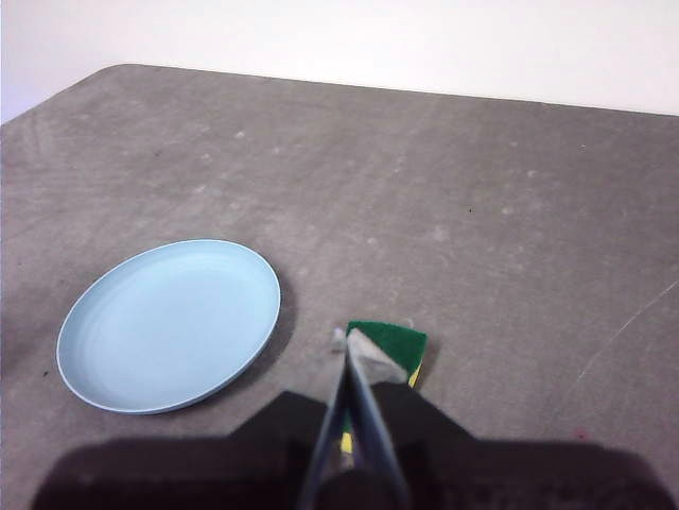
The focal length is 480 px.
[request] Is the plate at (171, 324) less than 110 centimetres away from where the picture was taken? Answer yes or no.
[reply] Yes
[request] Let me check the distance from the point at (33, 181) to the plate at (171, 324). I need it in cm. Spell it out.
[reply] Forty centimetres
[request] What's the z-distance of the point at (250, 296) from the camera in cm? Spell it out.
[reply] Forty-seven centimetres
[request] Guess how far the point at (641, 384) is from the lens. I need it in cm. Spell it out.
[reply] Thirty-eight centimetres
